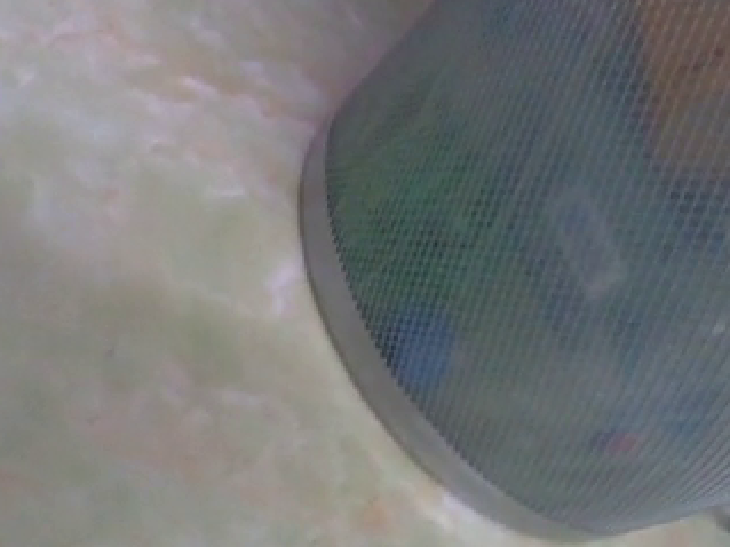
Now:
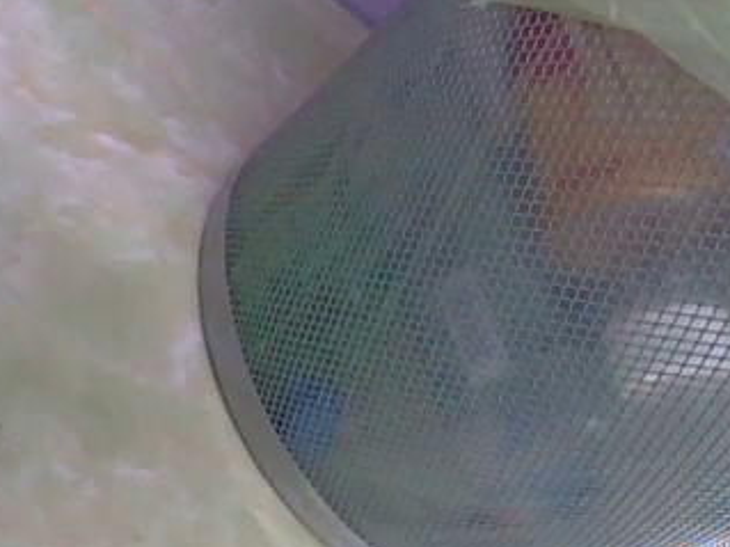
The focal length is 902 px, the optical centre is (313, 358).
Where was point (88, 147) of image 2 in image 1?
[174, 90]
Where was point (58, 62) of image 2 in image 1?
[140, 10]
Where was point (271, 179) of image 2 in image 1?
[357, 107]
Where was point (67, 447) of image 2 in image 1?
[175, 374]
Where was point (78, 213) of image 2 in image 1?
[170, 152]
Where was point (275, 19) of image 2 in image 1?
out of view
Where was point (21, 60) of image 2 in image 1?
[105, 8]
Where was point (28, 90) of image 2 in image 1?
[114, 36]
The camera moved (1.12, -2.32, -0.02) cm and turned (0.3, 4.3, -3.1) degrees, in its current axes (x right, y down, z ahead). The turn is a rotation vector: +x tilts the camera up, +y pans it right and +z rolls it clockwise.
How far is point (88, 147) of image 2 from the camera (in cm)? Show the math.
Match in image 1: (174, 90)
Lens distortion: small
Without the rotation = (174, 90) rotated by (-0.3, -4.3, 3.1) degrees = (119, 82)
Disparity in y = 82 - 147 = -65 px
Pixels from centre = 82 - 358 = -276 px
Depth = (focal length * move down - pixels from centre * move ahead) / disparity = (902 * (-2.32) - (-276) * (-0.02)) / (-65) = (-2092.64 - 5.52) / (-65) = -2098.16 / (-65) = 32.3 cm
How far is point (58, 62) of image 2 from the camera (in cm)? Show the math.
Match in image 1: (140, 10)
Lens distortion: small
Without the rotation = (140, 10) rotated by (-0.3, -4.3, 3.1) degrees = (89, -1)
Disparity in y = -1 - 62 = -63 px
Pixels from centre = -1 - 358 = -359 px
Depth = (focal length * move down - pixels from centre * move ahead) / disparity = (902 * (-2.32) - (-359) * (-0.02)) / (-63) = (-2092.64 - 7.18) / (-63) = -2099.82 / (-63) = 33.3 cm
